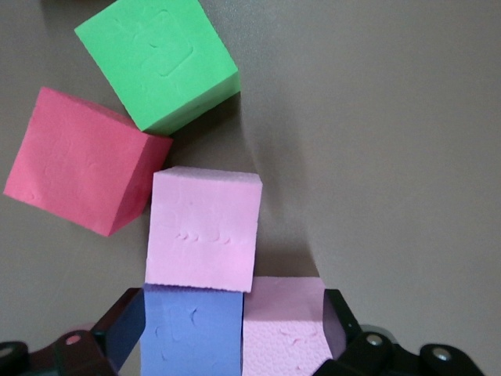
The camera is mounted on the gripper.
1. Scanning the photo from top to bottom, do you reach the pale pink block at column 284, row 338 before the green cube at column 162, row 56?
no
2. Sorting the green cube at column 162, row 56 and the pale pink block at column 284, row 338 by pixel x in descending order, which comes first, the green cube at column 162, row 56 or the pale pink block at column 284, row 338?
the pale pink block
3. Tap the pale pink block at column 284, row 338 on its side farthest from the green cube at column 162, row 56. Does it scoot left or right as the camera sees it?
left
